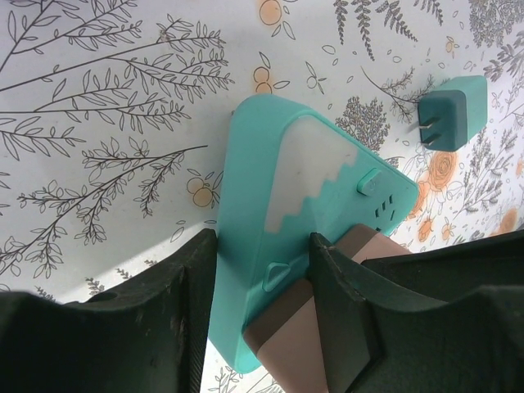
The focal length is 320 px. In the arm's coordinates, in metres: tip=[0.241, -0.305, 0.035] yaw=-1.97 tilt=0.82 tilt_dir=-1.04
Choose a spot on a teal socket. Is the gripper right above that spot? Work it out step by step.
Teal socket: pixel (286, 188)
Going straight down, the gripper lands at: (261, 237)
Error right in the image ≈ -0.004 m
Error up in the image ≈ 0.028 m
Image right, in the arm's axes = (cos(yaw), sin(yaw)) = (cos(-1.97), sin(-1.97)) = (-0.389, -0.921)
Image up, in the arm's axes = (-sin(yaw), cos(yaw)) = (0.921, -0.389)
Move = error right × image right + error up × image up = -0.004 × (-0.389, -0.921) + 0.028 × (0.921, -0.389) = (0.027, -0.007) m
Target = tip + move = (0.241, -0.305) + (0.027, -0.007) = (0.268, -0.312) m
Length of the move = √(0.027² + (-0.007)²) = 0.028 m
Lined up (within 0.02 m)? 0.028 ≥ 0.02, so no
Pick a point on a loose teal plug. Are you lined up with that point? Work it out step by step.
Loose teal plug: pixel (449, 115)
Going straight down, the gripper lands at: (261, 237)
Error right in the image ≈ 0.152 m
Error up in the image ≈ 0.056 m
Image right, in the arm's axes = (cos(yaw), sin(yaw)) = (cos(-1.97), sin(-1.97)) = (-0.389, -0.921)
Image up, in the arm's axes = (-sin(yaw), cos(yaw)) = (0.921, -0.389)
Move = error right × image right + error up × image up = 0.152 × (-0.389, -0.921) + 0.056 × (0.921, -0.389) = (-0.008, -0.162) m
Target = tip + move = (0.241, -0.305) + (-0.008, -0.162) = (0.233, -0.467) m
Length of the move = √((-0.008)² + (-0.162)²) = 0.162 m
Lined up (within 0.02 m)? 0.162 ≥ 0.02, so no
